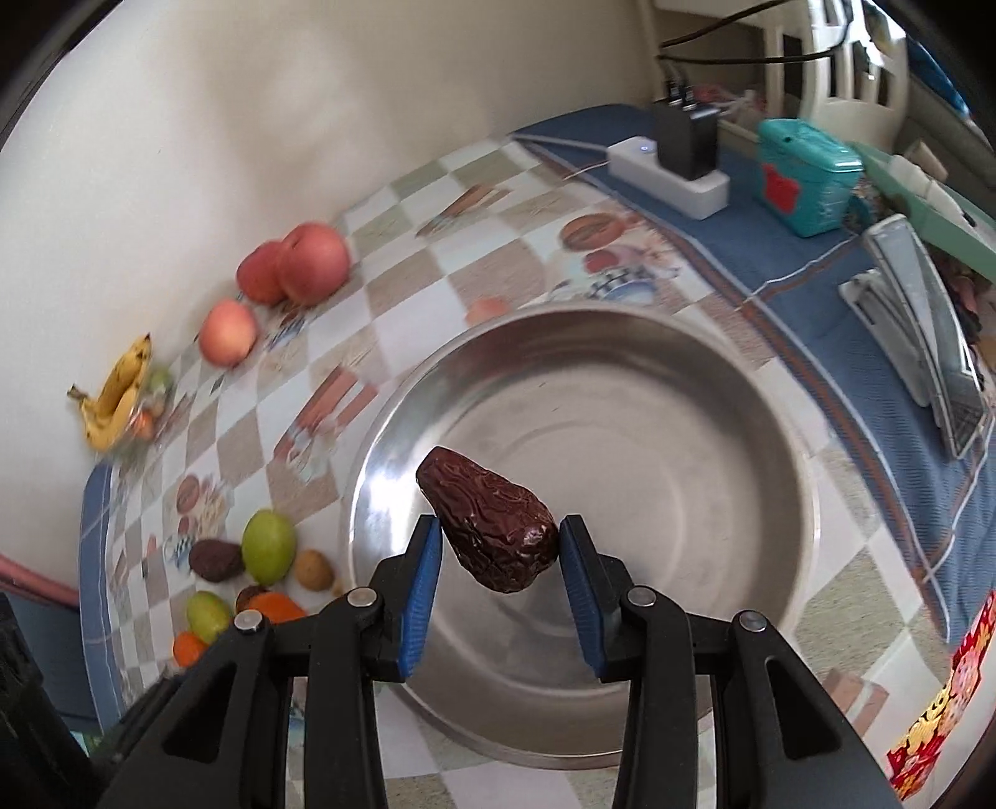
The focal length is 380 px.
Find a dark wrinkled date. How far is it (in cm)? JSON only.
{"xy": [503, 534], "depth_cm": 11.2}
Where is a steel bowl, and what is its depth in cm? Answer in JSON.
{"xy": [617, 411], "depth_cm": 20.0}
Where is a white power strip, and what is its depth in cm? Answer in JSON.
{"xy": [634, 164], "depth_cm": 25.9}
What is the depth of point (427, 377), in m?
0.209
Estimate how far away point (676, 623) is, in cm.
6.6
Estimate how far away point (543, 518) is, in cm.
12.0
